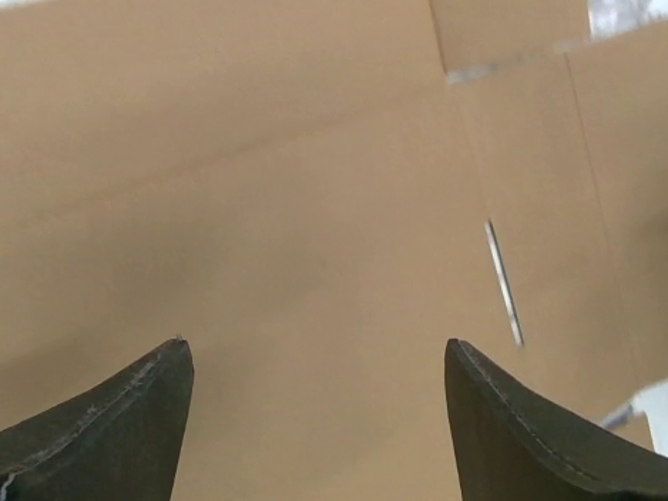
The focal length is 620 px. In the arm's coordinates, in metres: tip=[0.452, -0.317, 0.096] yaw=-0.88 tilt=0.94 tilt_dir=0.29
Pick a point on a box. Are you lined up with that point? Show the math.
Box: pixel (61, 181)
Going straight down, the gripper lands at: (221, 322)
Error right in the image: about -0.050 m
Error up in the image: about 0.046 m
Image right, in the arm's axes = (cos(yaw), sin(yaw)) = (cos(-0.88), sin(-0.88)) = (0.637, -0.771)
Image up, in the arm's axes = (-sin(yaw), cos(yaw)) = (0.771, 0.637)
Move = error right * image right + error up * image up = -0.050 * (0.637, -0.771) + 0.046 * (0.771, 0.637) = (0.004, 0.068) m
New position = tip + move = (0.452, -0.317) + (0.004, 0.068) = (0.456, -0.249) m
Distance to move = sqrt(0.004^2 + 0.068^2) = 0.068 m
Lined up (within 0.02 m)? 0.068 >= 0.02, so no
